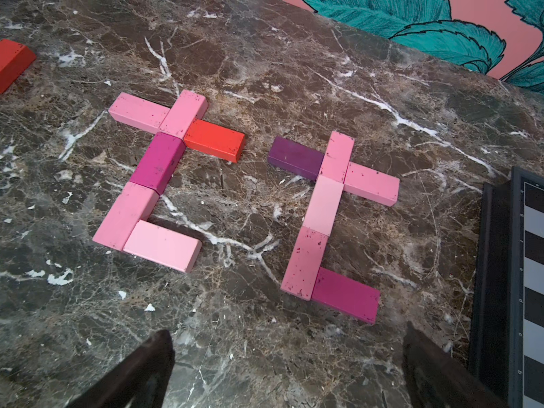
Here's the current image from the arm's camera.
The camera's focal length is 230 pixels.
**Question:** depth from camera for the magenta block at (340, 292)
Use inches. Return JSON.
**Answer:** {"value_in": 8.3}

**Question:** how far do the fingers have to go forward to get to the light pink block at (299, 279)
Use inches. Return JSON.
**Answer:** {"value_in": 3.9}

**Question:** lateral offset of the magenta block at (340, 292) from the gripper fingers (inches)? Return JSON. Count right as positive.
**Answer:** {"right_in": 1.9}

